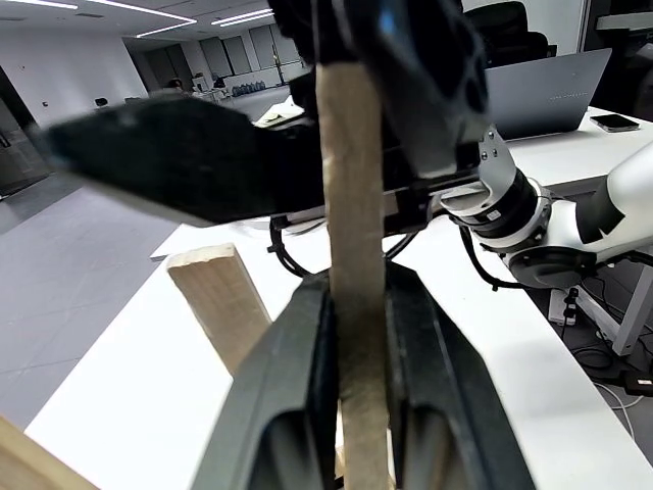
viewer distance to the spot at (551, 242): 28.6 cm
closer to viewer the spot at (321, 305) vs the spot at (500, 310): the spot at (321, 305)
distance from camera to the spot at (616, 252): 27.3 cm
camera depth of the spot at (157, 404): 41.9 cm
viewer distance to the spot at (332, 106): 6.7 cm
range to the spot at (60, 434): 40.2 cm
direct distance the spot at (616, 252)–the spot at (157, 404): 55.2 cm
